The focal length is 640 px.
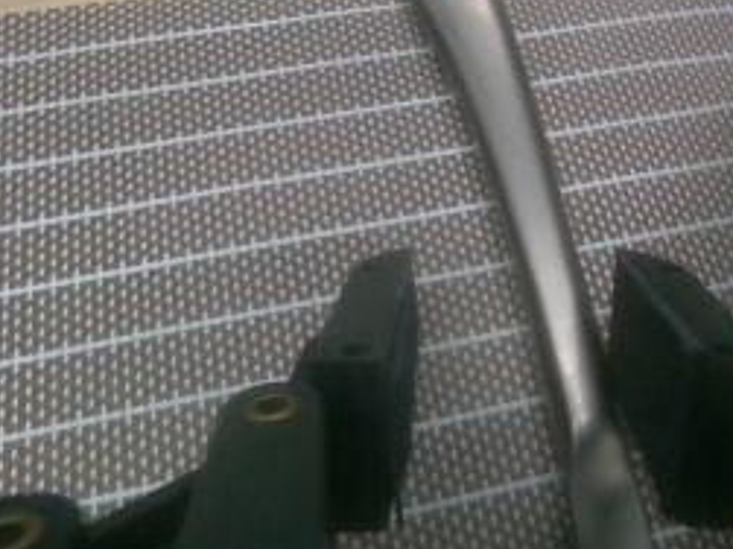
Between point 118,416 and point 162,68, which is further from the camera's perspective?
point 162,68

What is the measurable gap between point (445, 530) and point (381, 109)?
0.080 metres

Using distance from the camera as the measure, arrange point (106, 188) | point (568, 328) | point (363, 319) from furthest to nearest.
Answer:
point (106, 188) > point (568, 328) > point (363, 319)

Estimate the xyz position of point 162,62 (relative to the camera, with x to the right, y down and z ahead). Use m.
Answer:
(-0.041, -0.044, 0.136)

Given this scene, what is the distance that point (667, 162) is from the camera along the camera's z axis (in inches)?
4.79

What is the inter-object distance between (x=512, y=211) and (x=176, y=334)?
6.4 cm

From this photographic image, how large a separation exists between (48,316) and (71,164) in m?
0.030

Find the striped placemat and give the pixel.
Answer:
(127, 205)

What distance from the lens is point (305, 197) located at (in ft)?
0.404

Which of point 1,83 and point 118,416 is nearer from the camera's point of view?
point 118,416

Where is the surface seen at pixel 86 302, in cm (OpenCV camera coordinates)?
(-4.9, 0.5, 11.9)

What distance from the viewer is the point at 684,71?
0.422ft

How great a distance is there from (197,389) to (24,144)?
0.061 m

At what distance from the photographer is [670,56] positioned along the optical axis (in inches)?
5.12

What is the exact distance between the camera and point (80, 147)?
0.427 feet

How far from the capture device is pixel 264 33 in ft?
0.450

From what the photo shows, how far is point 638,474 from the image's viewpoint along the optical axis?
86 millimetres

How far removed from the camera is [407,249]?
116 millimetres
